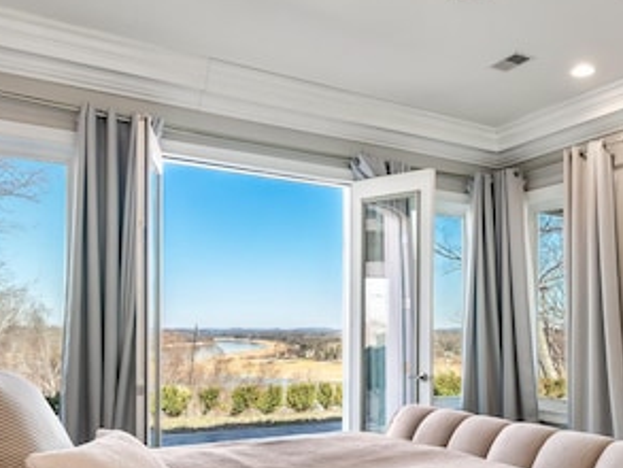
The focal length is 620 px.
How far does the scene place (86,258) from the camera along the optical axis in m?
3.65

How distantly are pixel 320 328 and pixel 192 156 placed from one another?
10.5 ft

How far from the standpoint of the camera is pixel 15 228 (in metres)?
3.96

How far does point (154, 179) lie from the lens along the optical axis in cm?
390

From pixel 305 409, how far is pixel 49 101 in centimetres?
435

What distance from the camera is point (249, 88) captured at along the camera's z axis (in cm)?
420

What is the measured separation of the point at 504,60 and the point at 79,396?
3107 mm

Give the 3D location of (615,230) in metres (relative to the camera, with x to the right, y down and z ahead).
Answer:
(2.11, -0.03, 4.09)

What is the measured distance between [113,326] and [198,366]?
10.3 feet

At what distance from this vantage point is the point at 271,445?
233 cm

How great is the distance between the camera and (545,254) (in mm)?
4863

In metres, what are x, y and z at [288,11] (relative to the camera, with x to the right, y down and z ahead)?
(-0.09, -1.10, 3.42)

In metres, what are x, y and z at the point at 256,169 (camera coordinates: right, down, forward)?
(-0.34, -0.41, 4.44)

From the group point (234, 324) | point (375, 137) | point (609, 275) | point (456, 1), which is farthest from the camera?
point (234, 324)

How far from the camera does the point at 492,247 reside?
485 centimetres

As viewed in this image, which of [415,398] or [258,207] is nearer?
[415,398]

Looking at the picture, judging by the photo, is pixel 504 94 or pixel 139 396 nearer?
pixel 139 396

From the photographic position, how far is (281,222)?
22.7ft

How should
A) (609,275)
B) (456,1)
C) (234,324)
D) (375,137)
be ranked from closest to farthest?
(456,1) < (609,275) < (375,137) < (234,324)

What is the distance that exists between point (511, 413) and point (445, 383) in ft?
1.97

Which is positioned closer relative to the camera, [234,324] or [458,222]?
[458,222]

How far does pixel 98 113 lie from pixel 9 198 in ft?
2.37

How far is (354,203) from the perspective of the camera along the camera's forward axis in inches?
180
